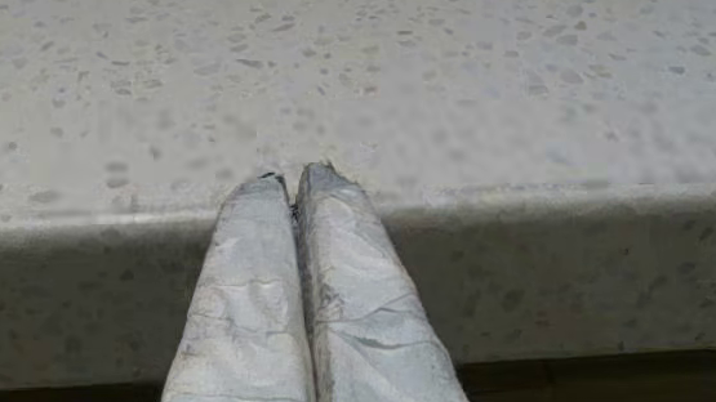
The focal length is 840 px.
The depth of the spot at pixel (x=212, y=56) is 17.5 cm.
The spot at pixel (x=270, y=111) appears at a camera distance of 15.9 cm.
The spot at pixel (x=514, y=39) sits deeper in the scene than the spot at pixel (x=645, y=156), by 3.2 cm.
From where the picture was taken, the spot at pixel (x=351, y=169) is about 14.5 cm away.
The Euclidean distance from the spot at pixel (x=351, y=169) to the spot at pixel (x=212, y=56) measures 4.8 cm.
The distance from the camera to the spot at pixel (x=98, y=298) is 13.5 cm.
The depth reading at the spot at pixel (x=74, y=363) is 14.0 cm.
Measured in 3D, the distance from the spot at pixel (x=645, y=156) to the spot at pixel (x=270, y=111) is 6.6 cm.
